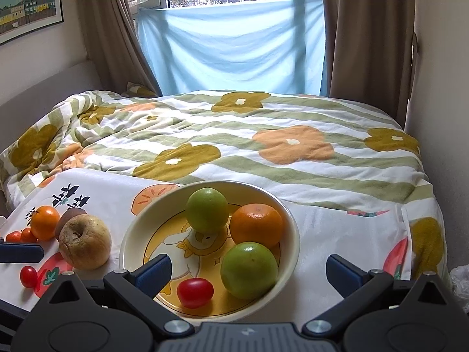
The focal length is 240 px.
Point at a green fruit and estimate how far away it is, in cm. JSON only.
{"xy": [249, 268], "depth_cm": 20.2}
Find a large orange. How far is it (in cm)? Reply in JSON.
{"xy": [258, 223], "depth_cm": 24.4}
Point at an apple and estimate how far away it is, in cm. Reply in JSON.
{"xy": [84, 239], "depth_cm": 23.1}
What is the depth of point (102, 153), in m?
0.924
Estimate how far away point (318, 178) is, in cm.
65.8
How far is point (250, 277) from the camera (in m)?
0.200
